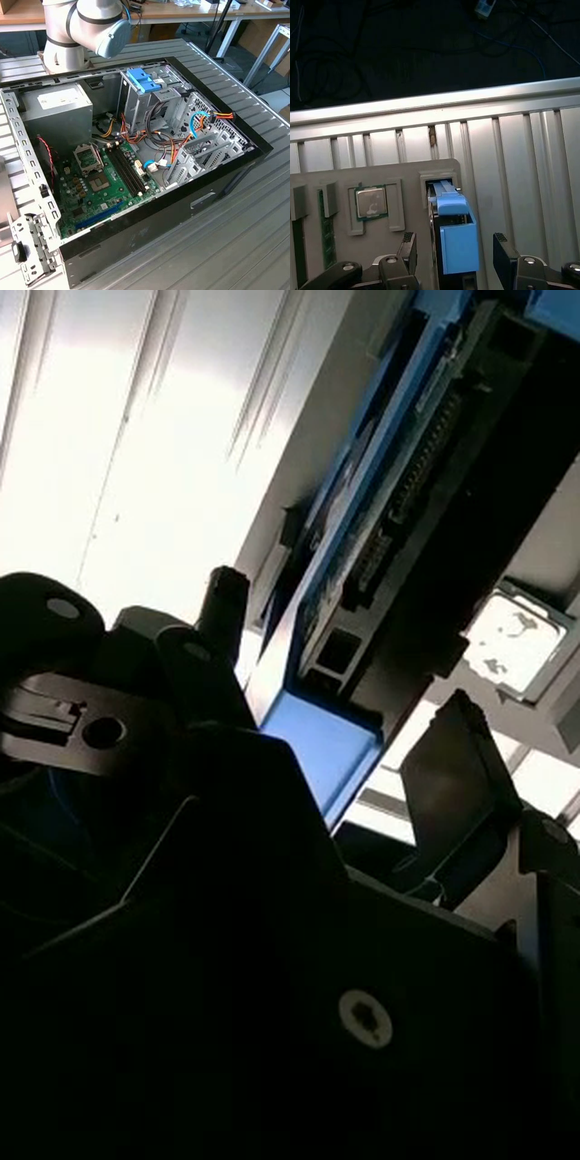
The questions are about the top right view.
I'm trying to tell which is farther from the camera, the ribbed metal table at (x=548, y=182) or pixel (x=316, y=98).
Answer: pixel (x=316, y=98)
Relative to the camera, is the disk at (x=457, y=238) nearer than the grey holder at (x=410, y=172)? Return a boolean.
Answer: True
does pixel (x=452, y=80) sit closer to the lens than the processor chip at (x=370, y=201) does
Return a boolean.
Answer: False
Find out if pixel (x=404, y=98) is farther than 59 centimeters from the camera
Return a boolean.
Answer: False
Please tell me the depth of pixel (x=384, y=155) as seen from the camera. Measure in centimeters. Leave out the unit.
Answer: 29.2
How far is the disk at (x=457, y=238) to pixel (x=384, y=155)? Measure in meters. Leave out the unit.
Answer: 0.182
